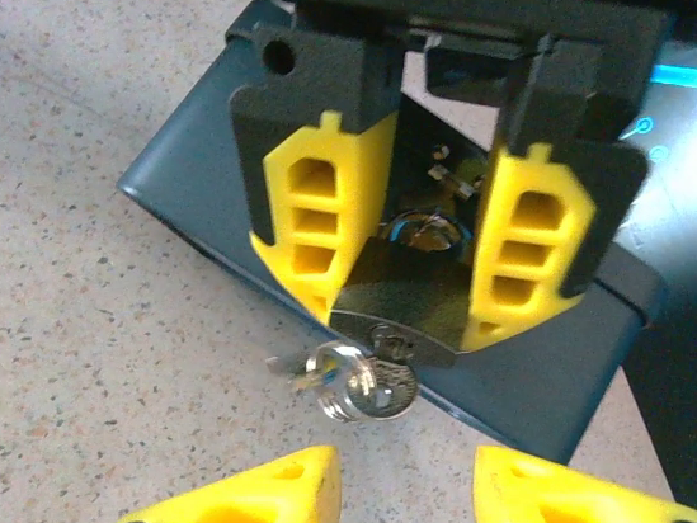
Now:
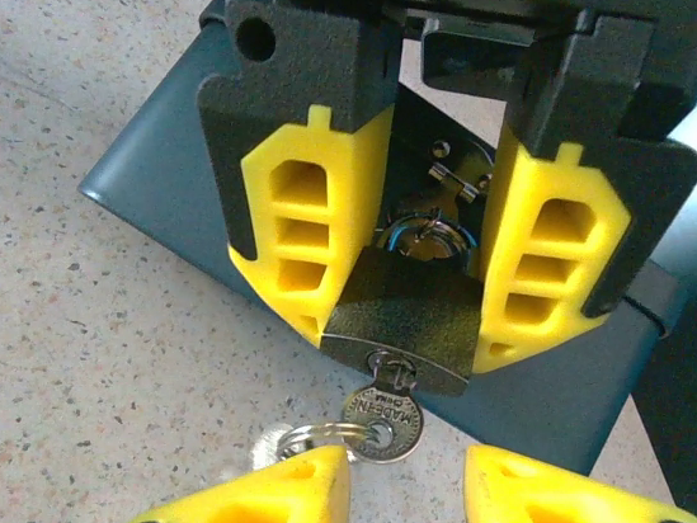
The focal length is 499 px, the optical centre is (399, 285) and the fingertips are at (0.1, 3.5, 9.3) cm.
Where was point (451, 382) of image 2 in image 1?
[443, 354]
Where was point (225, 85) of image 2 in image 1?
[252, 95]
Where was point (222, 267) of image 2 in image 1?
[243, 254]
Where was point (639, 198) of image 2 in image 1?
[600, 191]
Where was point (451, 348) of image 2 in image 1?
[443, 324]
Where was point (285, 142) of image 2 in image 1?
[301, 142]
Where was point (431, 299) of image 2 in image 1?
[427, 282]
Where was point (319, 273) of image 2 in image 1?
[328, 258]
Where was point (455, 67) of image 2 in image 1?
[455, 78]
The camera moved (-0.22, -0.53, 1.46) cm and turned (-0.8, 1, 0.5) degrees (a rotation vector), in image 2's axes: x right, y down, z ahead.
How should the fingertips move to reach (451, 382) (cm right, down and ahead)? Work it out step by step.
In image 1: (443, 354)
Lens distortion: small
With the camera's turn undone = (443, 354) rotated by (0.8, -1, -0.5) degrees = (435, 346)
Shift in y = 346 - 382 = -36 px
Pixels from centre = 346 - 285 = 61 px
Depth = (focal length × move down - pixels from centre × move ahead) / shift = (499 × (-0.53) - 61 × 1.46) / (-36) = (-264.47 - 89.06) / (-36) = -353.53 / (-36) = 9.8 cm
Right of the camera = (x - centre x) × depth / focal length = (451 - 399) × 9.8 / 499 = 1.0 cm
Down from the camera = (y - centre y) × depth / focal length = (382 - 285) × 9.8 / 499 = 1.9 cm
From the fingertips = (right, down, depth) - fingertips = (1.0, 1.9, 9.8) - (0.1, 3.5, 9.3) = (0.9, -1.6, 0.5) cm
Is that point where the fingertips would close? maybe
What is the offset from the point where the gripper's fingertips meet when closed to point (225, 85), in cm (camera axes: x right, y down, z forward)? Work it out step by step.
In image 1: (252, 95)
Lens distortion: small
With the camera's turn undone = (252, 95) rotated by (0.8, -1, -0.5) degrees = (240, 87)
Shift in x = 240 - 225 = 15 px
Pixels from centre = 240 - 399 = -159 px
Depth = (focal length × move right - pixels from centre × move ahead) / shift = (499 × (-0.22) - (-159) × 1.46) / 15 = (-109.78 - (-232.14)) / 15 = 122.36 / 15 = 8.2 cm
Right of the camera = (x - centre x) × depth / focal length = (225 - 399) × 8.2 / 499 = -2.9 cm
Down from the camera = (y - centre y) × depth / focal length = (85 - 285) × 8.2 / 499 = -3.3 cm
From the fingertips = (right, down, depth) - fingertips = (-2.9, -3.3, 8.2) - (0.1, 3.5, 9.3) = (-3.0, -6.8, -1.1) cm
Is that point where the fingertips would close? no
